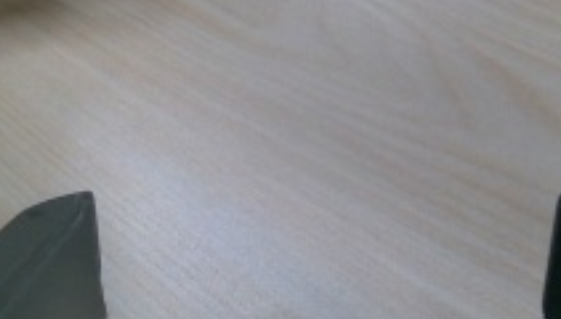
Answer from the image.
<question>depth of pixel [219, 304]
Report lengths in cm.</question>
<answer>I'd estimate 14 cm.</answer>
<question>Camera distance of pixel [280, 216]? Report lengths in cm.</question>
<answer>I'd estimate 15 cm.</answer>
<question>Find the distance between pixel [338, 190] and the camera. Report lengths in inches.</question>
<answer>It's 6 in away.</answer>
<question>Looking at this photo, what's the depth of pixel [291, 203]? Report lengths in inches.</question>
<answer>About 6 in.</answer>
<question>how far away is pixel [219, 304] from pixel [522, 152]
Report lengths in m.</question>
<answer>Around 0.09 m, point to point.</answer>
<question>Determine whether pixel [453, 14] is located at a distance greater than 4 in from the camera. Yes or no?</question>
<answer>yes</answer>
